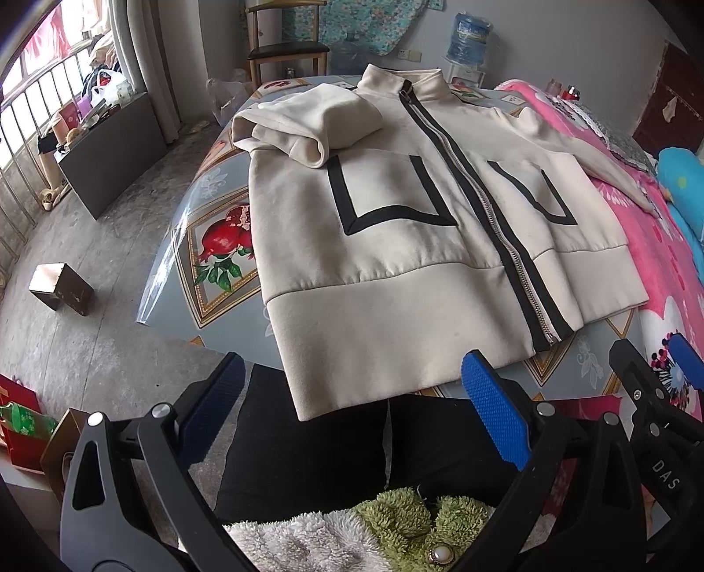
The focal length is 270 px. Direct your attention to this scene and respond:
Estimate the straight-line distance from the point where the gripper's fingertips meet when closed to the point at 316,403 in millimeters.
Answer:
77

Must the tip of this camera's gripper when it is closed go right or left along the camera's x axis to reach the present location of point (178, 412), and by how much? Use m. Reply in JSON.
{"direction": "left", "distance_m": 0.055}

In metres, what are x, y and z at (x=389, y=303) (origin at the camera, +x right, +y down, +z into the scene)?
(0.028, 0.018, 0.207)

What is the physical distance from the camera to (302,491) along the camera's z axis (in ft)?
0.604

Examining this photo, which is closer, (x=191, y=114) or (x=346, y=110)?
(x=346, y=110)

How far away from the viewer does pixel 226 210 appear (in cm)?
26.8

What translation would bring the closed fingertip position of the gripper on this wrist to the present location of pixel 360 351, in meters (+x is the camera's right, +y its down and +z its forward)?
(0.005, 0.017, 0.062)

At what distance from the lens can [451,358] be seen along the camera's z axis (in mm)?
188

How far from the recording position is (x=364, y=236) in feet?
0.790

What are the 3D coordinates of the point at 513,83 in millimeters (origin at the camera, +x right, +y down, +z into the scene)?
(549, -677, 624)

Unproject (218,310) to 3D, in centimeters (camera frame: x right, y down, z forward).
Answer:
(-11.6, 2.6, 21.0)

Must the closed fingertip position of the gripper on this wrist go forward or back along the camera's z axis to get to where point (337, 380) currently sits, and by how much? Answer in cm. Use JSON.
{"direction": "forward", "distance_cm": 5.5}

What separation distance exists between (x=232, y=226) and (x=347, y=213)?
0.392 feet

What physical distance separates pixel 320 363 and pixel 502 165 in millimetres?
363

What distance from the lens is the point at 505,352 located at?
183 millimetres

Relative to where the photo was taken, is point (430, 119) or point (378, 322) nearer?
point (378, 322)

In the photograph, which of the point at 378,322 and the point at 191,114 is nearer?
the point at 378,322

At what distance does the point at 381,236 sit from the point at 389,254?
0.067ft

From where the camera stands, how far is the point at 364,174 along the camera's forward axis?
0.929ft

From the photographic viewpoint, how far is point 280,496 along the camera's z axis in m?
0.179

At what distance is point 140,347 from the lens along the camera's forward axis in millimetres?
641

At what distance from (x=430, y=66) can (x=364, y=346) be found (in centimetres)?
221.7

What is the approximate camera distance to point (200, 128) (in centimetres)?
125.5

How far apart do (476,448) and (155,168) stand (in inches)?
64.75

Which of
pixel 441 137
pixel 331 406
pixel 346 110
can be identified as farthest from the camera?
pixel 441 137

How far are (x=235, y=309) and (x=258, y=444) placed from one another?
0.131 meters

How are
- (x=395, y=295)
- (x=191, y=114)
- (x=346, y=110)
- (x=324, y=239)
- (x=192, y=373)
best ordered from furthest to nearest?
(x=191, y=114)
(x=192, y=373)
(x=346, y=110)
(x=324, y=239)
(x=395, y=295)
